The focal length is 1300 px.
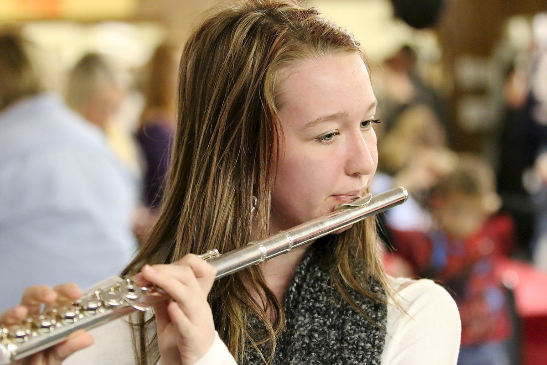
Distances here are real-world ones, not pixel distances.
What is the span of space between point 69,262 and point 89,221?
0.65ft

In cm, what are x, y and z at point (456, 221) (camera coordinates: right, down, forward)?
(70, 15, 501)

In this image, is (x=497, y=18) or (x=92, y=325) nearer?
(x=92, y=325)

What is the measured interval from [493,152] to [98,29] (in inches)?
159

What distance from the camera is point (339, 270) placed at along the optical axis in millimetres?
2510

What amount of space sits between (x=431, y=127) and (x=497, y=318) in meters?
4.01

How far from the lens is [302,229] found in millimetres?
2133

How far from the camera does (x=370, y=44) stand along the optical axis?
11.9 m

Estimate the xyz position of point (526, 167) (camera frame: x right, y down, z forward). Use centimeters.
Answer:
(202, -12, 1041)

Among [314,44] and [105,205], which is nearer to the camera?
[314,44]

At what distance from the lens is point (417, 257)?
197 inches

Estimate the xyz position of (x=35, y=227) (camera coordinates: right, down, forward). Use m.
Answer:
(-0.80, 0.15, 4.41)

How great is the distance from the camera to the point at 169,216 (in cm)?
249

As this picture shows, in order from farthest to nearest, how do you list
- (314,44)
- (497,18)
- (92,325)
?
(497,18)
(314,44)
(92,325)

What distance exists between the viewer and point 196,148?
2.39m

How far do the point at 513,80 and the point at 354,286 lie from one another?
28.1 ft

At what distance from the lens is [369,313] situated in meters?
2.38

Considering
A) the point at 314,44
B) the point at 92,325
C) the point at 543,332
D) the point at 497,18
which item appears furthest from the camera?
the point at 497,18

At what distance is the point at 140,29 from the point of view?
10.8 m

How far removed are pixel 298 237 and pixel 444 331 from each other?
1.37 feet

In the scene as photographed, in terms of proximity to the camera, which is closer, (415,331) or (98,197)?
(415,331)

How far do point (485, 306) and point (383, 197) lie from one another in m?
2.11

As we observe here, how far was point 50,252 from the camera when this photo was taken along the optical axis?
4426mm
